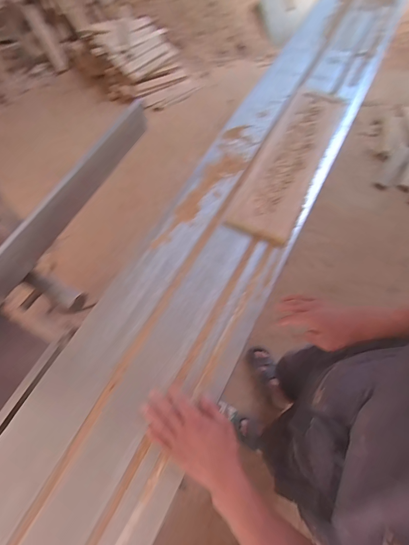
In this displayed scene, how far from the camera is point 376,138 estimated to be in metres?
1.71

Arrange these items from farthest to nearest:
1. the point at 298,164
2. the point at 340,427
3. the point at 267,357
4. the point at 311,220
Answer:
the point at 311,220 > the point at 267,357 > the point at 298,164 > the point at 340,427

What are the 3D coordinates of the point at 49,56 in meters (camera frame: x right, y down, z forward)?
(-1.079, -1.507, 2.086)

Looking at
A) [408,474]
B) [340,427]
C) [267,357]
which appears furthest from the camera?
[267,357]

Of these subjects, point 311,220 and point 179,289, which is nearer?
point 179,289

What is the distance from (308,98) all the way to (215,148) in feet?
1.03

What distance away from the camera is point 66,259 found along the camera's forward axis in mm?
1621

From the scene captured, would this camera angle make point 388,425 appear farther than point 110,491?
No

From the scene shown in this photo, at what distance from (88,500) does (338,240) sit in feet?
5.16

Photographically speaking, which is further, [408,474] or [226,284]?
[226,284]

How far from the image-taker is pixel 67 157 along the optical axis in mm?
2252

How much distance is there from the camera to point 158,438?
1.641 feet

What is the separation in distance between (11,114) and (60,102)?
15.12 inches

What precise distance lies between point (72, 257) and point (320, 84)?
4.530 feet

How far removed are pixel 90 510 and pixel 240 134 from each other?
882 millimetres

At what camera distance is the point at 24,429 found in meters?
0.50

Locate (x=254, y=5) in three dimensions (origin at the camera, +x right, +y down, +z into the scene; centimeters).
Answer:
(33.9, -179.9, 203.8)

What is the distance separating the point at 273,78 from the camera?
3.085 ft

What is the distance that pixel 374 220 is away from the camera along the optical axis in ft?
5.44

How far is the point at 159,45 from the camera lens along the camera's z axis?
1893 millimetres

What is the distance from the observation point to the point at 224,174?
2.561 feet

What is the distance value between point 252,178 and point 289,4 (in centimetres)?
196.9

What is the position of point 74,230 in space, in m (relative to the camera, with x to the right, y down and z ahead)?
(-0.712, -0.228, 1.646)
